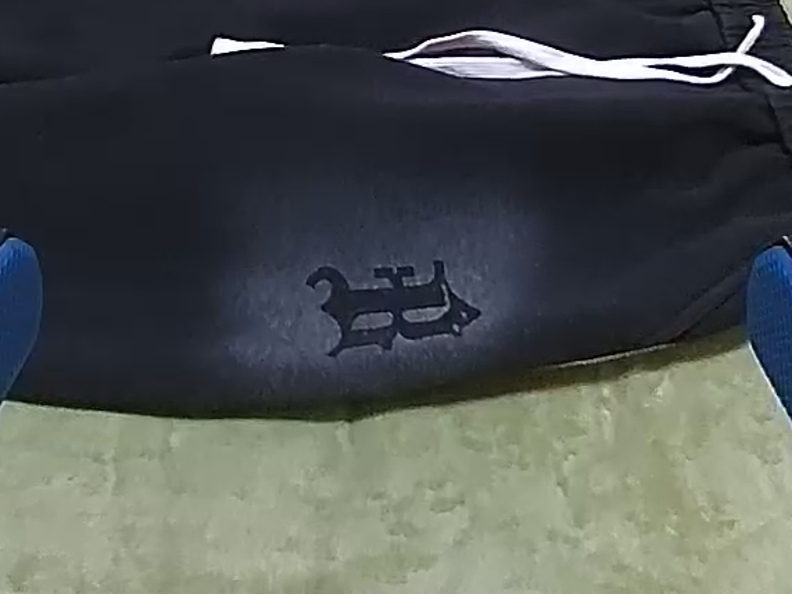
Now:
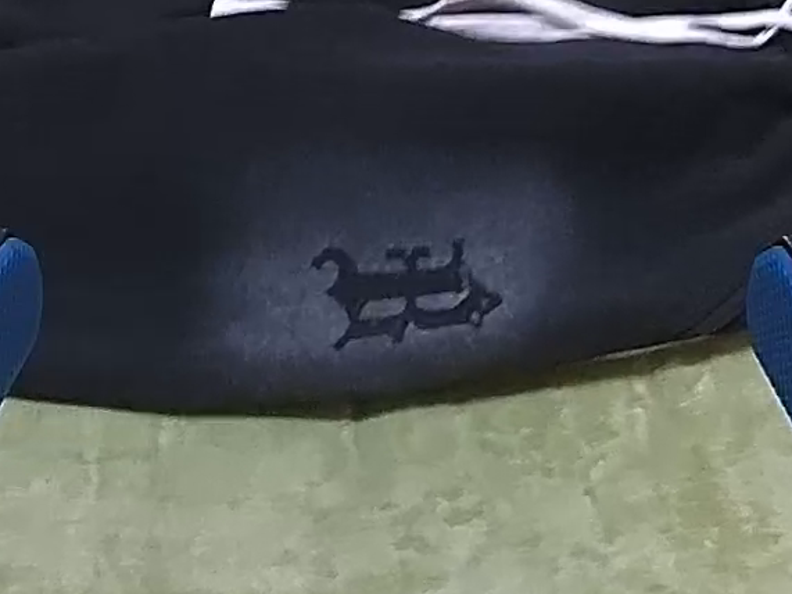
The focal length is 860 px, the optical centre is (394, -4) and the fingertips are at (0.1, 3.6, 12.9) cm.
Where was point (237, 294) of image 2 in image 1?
[240, 309]
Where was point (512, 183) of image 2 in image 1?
[488, 208]
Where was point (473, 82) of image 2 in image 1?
[454, 117]
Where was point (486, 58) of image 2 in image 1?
[466, 96]
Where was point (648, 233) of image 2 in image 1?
[611, 253]
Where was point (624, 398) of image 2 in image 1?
[591, 400]
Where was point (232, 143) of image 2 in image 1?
[232, 172]
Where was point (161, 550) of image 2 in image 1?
[176, 538]
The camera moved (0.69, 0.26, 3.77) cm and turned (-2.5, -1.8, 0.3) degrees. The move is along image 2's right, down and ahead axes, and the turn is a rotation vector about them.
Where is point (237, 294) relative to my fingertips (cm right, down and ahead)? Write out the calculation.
Same point in image 1: (240, 309)
Lens distortion: significant, but it mostly cancels in the depth
Without the rotation = (240, 309) rotated by (2.5, 1.8, -0.3) degrees = (271, 266)
Parallax in x = 271 − 237 = 34 px
Pixels from centre = 271 − 394 = -123 px
Depth = (focal length × move right − pixels from centre × move ahead) ÷ parallax = (860 × 0.69 − (-123) × 3.77) ÷ 34 = (593.4 − (-463.71)) ÷ 34 = 1057.11 ÷ 34 = 31.1 cm
Right of the camera ≈ -6.0 cm
Down from the camera ≈ 11.4 cm
From the fingertips = (right, down, depth) − fingertips = (-6.0, 11.4, 31.1) − (0.1, 3.6, 12.9) = (-6.1, 7.8, 18.2) cm
If I closed now, would that point be between the fingertips? no
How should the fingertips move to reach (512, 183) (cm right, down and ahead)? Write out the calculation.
Same point in image 1: (488, 208)
Lens distortion: too large to triangulate
Estimated depth ≈ 35.4 cm
Right of the camera ≈ 5.0 cm
Down from the camera ≈ 7.9 cm
From the fingertips = (right, down, depth) − fingertips = (5.0, 7.9, 35.4) − (0.1, 3.6, 12.9) = (4.9, 4.3, 22.5) cm
If I closed now, would that point be between the fingertips? no
